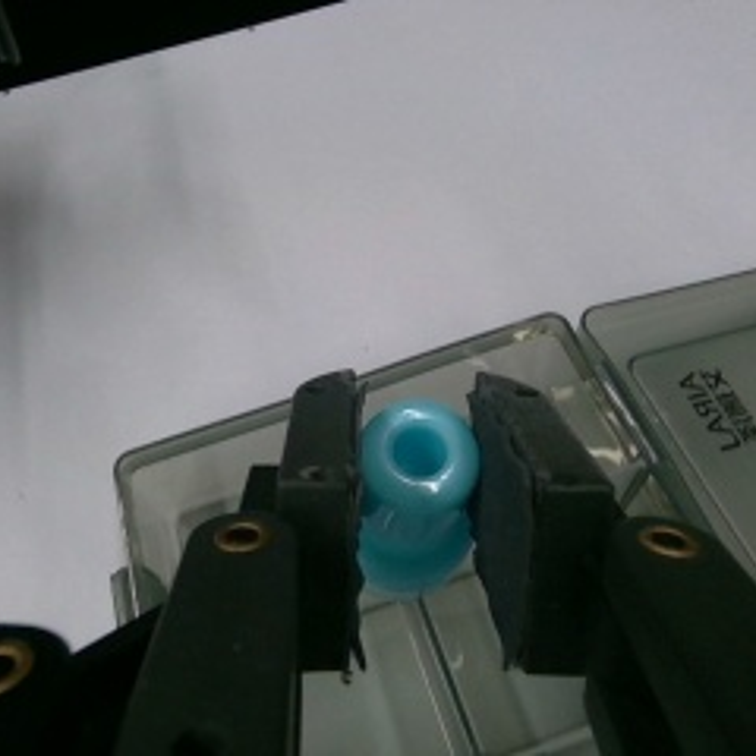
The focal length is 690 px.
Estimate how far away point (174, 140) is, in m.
0.311
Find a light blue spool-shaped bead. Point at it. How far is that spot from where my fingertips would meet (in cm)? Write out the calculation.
Where the fingertips would meet: pixel (399, 418), depth ≈ 11.2 cm
Light blue spool-shaped bead: pixel (417, 445), depth ≈ 9.5 cm
Ahead = object depth − fingertip depth = 9.5 − 11.2 = -1.7 cm
Right of the fingertips ≈ 0.1 cm
Down from the fingertips ≈ 0.3 cm
Straight-line distance = √(ahead² + right² + down²) = √((-1.7)² + 0.1² + 0.3²) = 1.7 cm
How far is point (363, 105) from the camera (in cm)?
30.9
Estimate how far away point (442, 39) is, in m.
0.327
